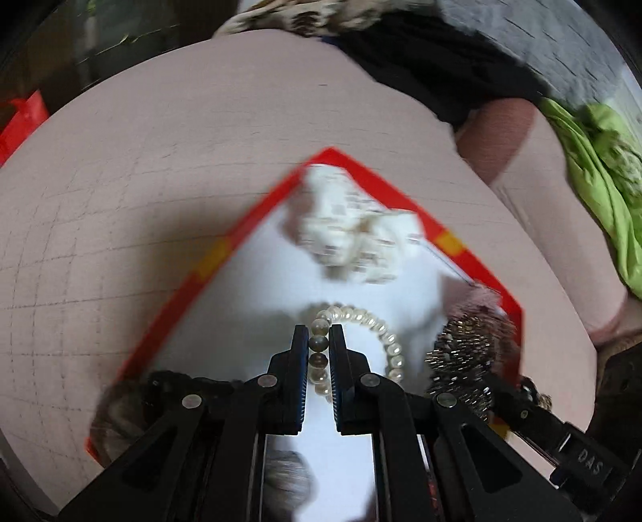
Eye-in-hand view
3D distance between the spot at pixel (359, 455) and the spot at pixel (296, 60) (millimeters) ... 507
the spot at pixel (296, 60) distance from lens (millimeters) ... 306
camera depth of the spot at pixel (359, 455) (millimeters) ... 119
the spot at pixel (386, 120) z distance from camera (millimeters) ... 297
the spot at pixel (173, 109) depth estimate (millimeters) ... 192
